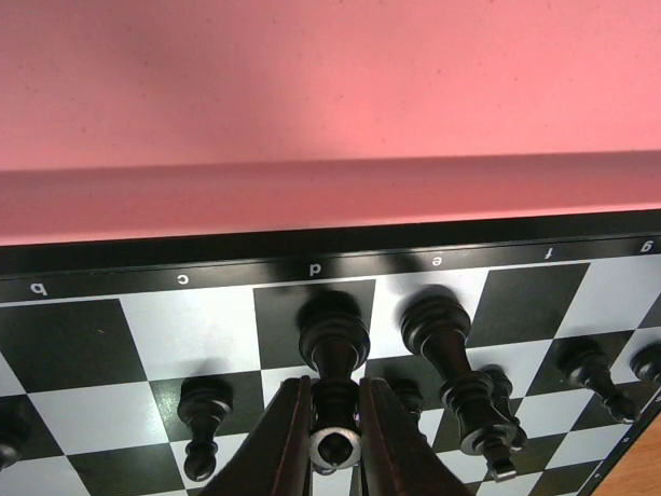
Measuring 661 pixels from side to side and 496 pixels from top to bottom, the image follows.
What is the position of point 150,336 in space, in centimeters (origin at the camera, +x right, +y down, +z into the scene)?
(-4.7, 2.3, 10.9)

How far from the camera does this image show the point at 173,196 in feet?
0.316

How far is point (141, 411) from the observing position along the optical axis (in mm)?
126

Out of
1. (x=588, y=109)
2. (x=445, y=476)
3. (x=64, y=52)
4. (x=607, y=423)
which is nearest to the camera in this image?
(x=445, y=476)

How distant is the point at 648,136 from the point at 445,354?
8.1cm

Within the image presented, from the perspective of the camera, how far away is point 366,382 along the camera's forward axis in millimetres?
88

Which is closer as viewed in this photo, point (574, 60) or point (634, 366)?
point (574, 60)

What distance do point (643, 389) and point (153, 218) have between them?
0.192 metres

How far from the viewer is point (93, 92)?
0.086 metres

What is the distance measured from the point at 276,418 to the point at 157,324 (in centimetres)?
5.1

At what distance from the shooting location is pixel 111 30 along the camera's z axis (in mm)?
81

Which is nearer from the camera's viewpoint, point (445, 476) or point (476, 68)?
point (445, 476)

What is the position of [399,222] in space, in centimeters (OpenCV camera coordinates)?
(1.7, -0.6, 10.2)

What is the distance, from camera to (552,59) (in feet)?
0.320

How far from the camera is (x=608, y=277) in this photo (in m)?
0.124

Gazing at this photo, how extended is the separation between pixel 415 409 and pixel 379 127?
0.298 ft

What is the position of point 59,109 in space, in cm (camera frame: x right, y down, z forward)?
(-5.6, -2.9, 8.7)

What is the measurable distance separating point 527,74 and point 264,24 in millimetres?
61

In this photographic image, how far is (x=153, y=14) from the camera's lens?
3.16 inches

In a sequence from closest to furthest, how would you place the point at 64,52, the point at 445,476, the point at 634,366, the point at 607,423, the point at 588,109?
the point at 445,476
the point at 64,52
the point at 588,109
the point at 634,366
the point at 607,423

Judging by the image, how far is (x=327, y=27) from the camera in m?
0.086

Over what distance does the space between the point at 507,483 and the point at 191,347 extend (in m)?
0.172
